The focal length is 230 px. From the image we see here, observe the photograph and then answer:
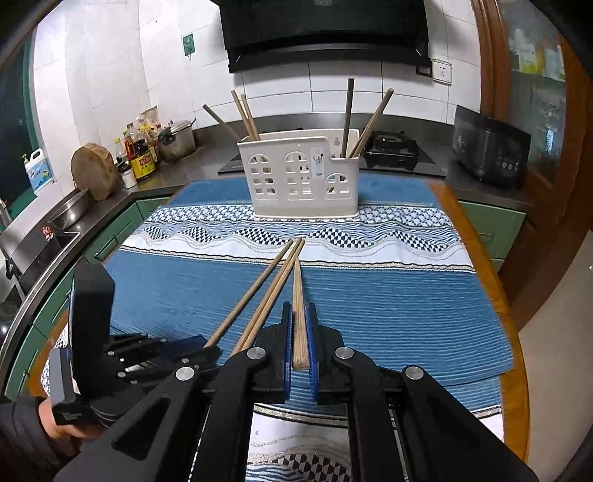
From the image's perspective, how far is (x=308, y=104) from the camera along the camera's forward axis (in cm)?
91.2

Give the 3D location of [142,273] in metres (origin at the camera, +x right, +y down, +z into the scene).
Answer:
(-0.266, 0.037, 0.332)

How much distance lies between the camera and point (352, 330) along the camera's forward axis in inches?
8.97

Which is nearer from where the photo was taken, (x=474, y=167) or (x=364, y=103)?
(x=474, y=167)

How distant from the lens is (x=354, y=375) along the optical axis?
0.07 metres

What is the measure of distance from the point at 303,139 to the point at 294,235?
150 millimetres

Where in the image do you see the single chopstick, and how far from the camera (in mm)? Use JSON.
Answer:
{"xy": [252, 289], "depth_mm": 280}

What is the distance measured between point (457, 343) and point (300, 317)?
0.639ft

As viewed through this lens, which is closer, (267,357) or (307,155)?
(267,357)

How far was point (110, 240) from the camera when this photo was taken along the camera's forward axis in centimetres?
69.8

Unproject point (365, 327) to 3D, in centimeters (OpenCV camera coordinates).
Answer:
(7.5, 8.0, 22.9)

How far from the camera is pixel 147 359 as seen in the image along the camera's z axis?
17.2cm

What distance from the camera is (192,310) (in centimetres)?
26.8

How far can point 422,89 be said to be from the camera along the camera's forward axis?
2.364 feet

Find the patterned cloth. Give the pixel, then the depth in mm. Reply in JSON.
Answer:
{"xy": [370, 237], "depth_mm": 341}

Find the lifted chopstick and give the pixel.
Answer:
[297,296]

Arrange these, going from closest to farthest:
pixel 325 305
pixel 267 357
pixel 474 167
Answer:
pixel 267 357, pixel 325 305, pixel 474 167

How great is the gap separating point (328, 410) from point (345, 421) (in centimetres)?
1.9

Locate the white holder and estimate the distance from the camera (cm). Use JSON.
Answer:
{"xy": [298, 178], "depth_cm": 34.9}

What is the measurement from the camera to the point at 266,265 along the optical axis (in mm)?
319

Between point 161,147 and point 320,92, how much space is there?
826mm
